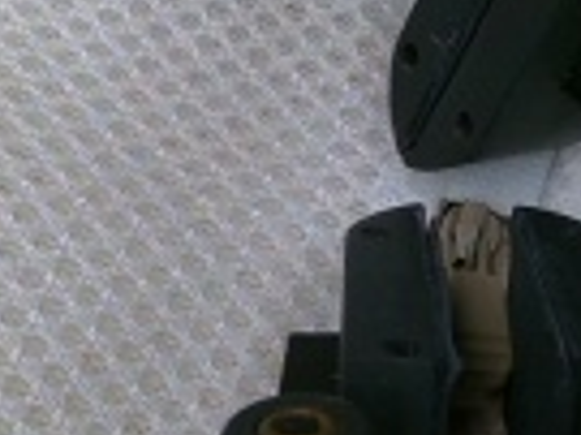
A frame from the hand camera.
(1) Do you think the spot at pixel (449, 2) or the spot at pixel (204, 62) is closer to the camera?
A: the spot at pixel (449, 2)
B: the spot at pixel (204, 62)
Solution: A: the spot at pixel (449, 2)
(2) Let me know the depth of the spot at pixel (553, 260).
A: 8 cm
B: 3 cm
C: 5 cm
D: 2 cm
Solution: A: 8 cm
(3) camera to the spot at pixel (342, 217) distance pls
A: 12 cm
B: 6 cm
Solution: A: 12 cm
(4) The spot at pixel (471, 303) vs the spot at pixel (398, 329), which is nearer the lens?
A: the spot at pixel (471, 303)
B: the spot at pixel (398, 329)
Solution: B: the spot at pixel (398, 329)
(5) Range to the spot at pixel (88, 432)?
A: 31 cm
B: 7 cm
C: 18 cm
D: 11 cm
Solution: D: 11 cm
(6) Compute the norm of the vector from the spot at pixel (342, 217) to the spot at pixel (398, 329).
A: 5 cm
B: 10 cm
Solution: A: 5 cm
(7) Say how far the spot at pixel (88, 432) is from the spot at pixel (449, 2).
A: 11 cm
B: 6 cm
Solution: B: 6 cm
